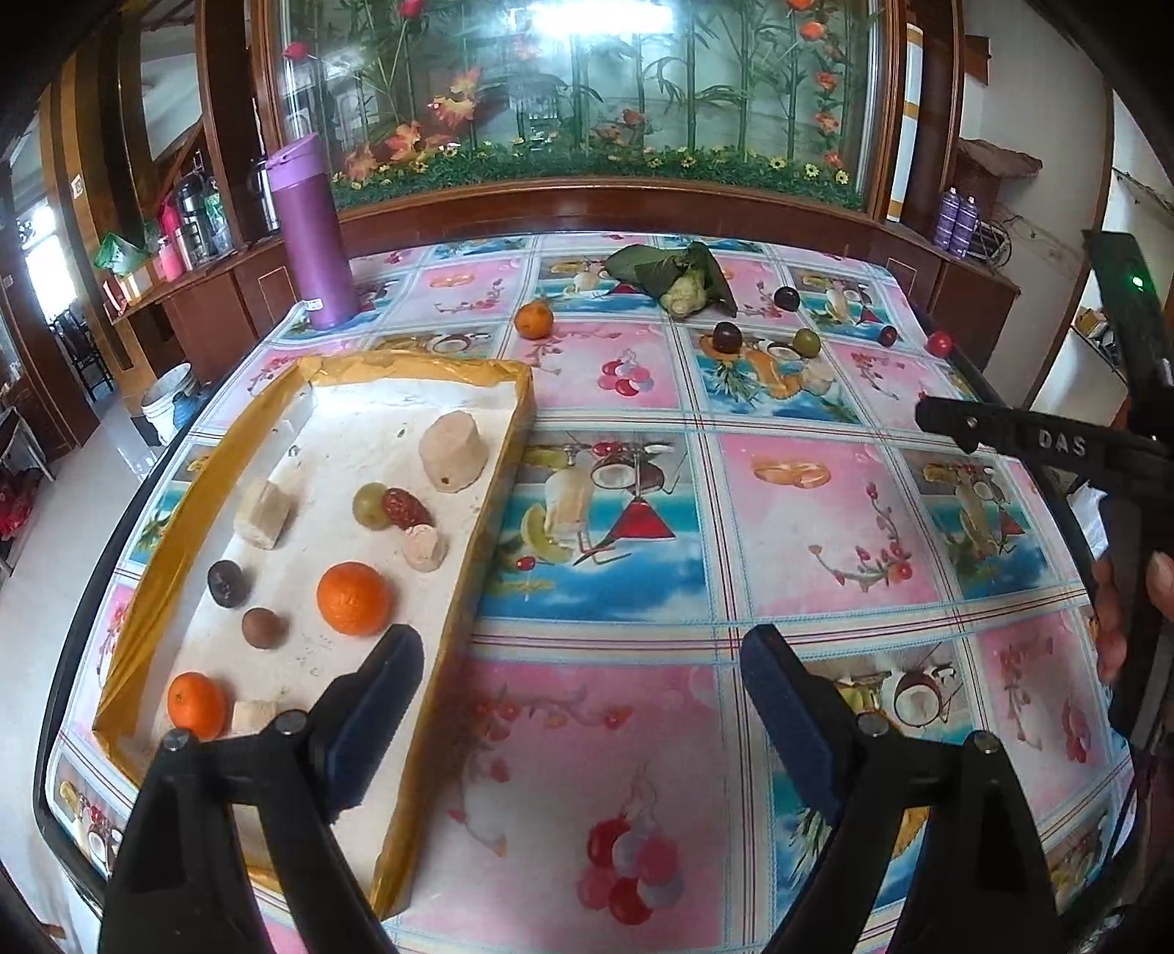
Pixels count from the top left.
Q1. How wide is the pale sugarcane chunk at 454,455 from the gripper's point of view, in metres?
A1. ~0.034 metres

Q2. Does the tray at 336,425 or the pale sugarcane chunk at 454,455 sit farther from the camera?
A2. the tray

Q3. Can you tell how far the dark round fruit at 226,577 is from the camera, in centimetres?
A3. ~18.8 centimetres

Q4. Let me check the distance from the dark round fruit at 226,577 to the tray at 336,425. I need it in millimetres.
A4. ~140 millimetres

